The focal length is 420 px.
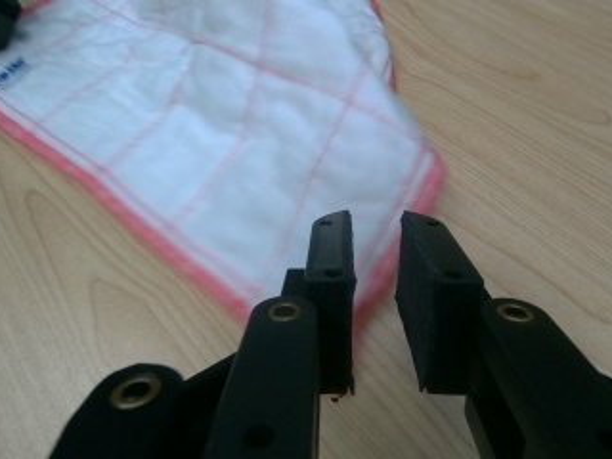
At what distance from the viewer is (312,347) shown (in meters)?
0.064

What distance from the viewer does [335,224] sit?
9.7cm

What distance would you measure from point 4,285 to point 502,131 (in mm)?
223

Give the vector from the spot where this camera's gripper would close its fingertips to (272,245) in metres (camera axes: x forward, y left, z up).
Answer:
(0.058, 0.030, 0.000)

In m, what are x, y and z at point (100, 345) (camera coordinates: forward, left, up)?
(0.154, 0.074, -0.042)

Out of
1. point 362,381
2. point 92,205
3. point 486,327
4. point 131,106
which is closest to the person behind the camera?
point 486,327

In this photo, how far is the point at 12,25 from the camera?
0.231 m

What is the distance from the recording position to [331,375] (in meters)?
0.081

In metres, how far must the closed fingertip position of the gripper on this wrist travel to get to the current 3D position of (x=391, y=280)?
0.051

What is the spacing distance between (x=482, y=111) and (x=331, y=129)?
77 mm

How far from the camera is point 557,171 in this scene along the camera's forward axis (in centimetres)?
17.9

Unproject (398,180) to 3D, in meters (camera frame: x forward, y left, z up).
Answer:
(0.172, -0.039, 0.020)

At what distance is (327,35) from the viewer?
0.223 metres

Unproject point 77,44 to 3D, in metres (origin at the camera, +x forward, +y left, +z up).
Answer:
(0.243, 0.129, 0.105)

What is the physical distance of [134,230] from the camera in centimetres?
17.8

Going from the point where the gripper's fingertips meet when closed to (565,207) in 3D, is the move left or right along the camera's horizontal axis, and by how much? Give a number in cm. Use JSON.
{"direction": "right", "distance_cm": 9.4}

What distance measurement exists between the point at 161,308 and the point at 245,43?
0.498 feet

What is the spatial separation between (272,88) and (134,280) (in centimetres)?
11.2

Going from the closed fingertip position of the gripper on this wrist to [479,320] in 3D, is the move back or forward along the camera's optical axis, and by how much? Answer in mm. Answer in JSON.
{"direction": "back", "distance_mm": 40}

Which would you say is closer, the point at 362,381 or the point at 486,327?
the point at 486,327

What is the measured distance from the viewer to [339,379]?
8.1 cm

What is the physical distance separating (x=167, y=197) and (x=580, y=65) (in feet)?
0.727

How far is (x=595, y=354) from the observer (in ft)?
0.459

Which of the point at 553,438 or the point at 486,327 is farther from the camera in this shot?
the point at 486,327

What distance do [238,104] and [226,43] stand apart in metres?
0.049

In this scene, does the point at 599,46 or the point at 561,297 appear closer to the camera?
the point at 561,297

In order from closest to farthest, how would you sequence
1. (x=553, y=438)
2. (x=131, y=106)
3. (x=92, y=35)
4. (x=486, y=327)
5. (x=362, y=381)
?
(x=553, y=438)
(x=486, y=327)
(x=362, y=381)
(x=131, y=106)
(x=92, y=35)
